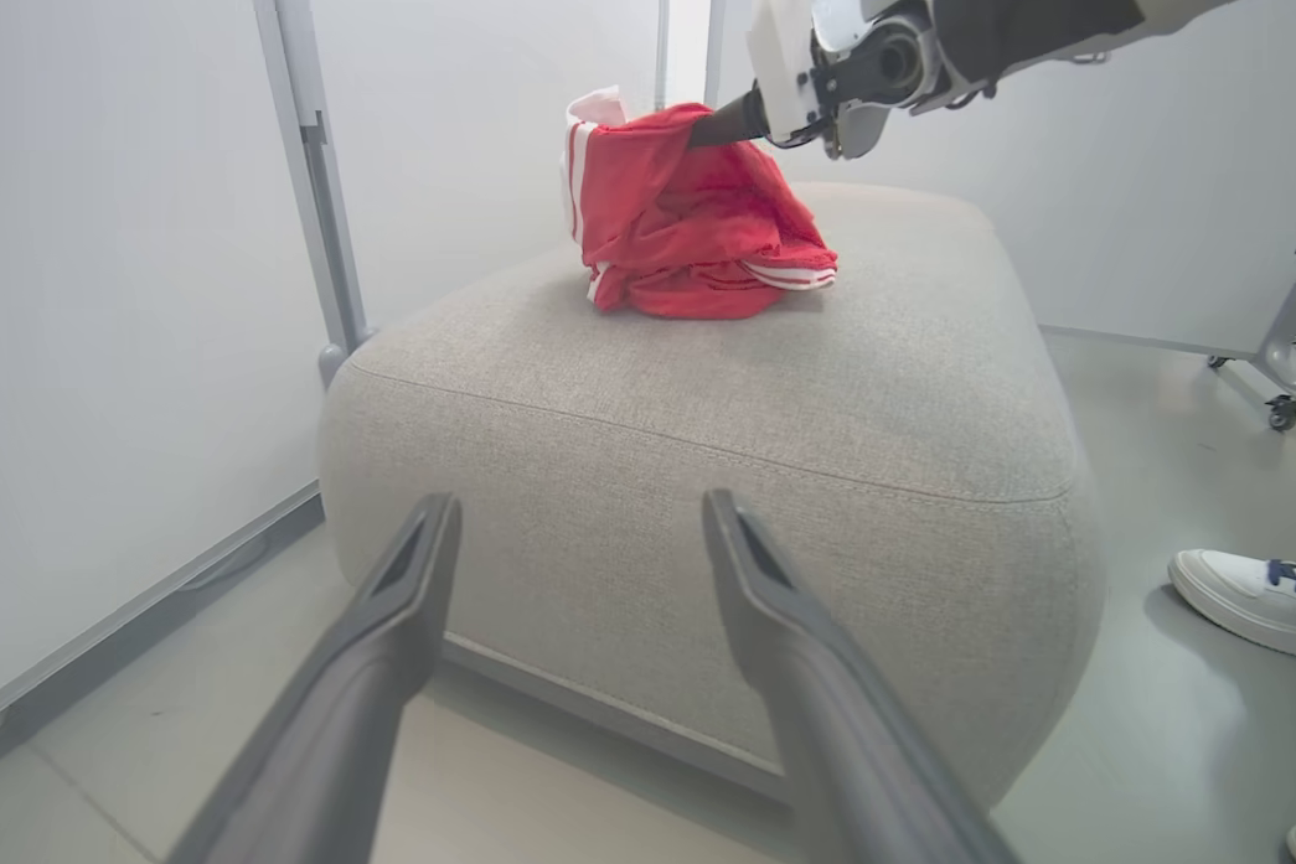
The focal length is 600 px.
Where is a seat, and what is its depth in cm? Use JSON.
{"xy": [728, 401], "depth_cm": 34.2}
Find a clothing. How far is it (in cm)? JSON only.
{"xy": [692, 228], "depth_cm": 40.3}
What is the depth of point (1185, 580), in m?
0.596
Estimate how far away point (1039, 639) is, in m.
0.282
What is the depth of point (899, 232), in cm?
62.1
